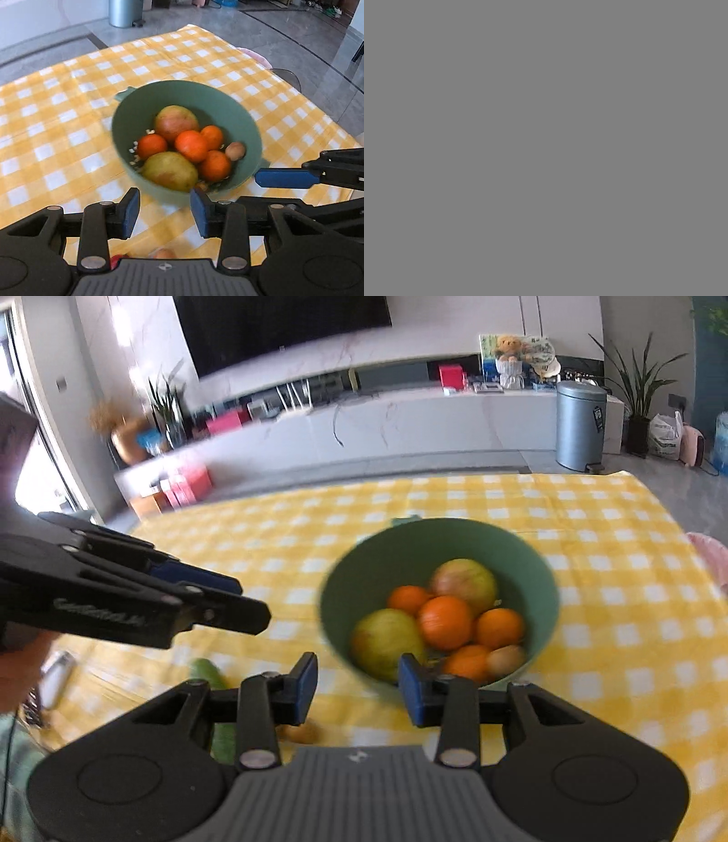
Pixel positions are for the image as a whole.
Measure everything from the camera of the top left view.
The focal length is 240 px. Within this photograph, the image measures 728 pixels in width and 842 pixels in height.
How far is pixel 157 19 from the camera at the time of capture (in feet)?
5.394

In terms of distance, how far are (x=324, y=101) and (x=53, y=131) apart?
5.027 ft

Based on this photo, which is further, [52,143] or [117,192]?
[52,143]

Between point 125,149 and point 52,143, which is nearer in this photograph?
point 125,149

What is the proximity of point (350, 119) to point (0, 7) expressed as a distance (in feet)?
7.635

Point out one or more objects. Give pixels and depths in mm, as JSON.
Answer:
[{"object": "green bowl", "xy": [186, 101], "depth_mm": 375}, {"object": "yellow-checked counter", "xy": [3, 146], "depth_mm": 313}, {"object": "small brown fruit", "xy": [235, 151], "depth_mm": 326}]

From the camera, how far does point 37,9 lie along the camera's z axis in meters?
1.139

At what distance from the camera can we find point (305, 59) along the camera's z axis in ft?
5.519

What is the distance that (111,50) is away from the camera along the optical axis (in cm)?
52.6

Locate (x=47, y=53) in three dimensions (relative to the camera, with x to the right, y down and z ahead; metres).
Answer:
(-0.788, -0.553, 1.175)

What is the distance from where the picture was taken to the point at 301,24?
2.350 m

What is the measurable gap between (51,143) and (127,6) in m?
1.389

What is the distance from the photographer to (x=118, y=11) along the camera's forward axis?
4.544 feet

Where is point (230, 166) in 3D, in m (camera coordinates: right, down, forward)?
(0.068, 0.026, 0.332)

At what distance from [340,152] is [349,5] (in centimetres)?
587.0

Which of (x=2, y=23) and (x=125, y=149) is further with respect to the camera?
(x=2, y=23)

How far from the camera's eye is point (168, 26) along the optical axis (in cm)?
159.3

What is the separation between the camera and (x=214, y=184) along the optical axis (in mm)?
328
